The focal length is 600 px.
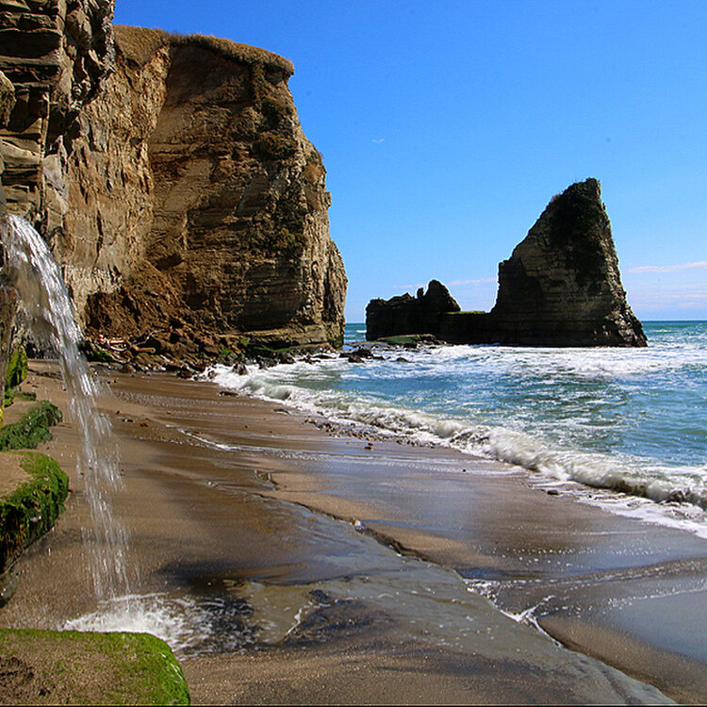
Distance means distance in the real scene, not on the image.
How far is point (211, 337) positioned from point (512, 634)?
2240 centimetres

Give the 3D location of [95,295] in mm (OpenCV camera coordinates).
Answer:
(-9200, -2069, 21391)

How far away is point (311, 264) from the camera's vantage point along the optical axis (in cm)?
2919

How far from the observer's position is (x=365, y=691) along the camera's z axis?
2.16m

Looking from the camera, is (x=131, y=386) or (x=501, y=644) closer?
(x=501, y=644)

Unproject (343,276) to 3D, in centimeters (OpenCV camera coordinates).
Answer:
(-61, -471, 3672)

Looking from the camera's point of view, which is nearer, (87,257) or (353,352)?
(87,257)

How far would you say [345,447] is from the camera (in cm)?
772

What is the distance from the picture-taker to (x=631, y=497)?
5.61m

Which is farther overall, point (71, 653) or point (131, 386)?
point (131, 386)

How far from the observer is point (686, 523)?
4.78m

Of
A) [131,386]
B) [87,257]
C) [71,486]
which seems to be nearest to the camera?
[71,486]

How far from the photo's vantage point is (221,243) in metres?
27.4

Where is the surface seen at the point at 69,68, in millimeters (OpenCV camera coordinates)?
(-3819, -3831, 8055)

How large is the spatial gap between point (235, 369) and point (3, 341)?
16.3 metres

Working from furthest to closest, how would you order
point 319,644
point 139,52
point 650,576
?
1. point 139,52
2. point 650,576
3. point 319,644

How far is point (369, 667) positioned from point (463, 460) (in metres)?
5.05

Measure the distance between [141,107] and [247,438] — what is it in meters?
24.6

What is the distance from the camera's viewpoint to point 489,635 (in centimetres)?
271

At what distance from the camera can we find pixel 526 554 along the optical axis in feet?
12.8

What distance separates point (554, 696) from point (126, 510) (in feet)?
9.55

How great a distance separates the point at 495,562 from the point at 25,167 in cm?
487

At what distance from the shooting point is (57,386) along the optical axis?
921cm
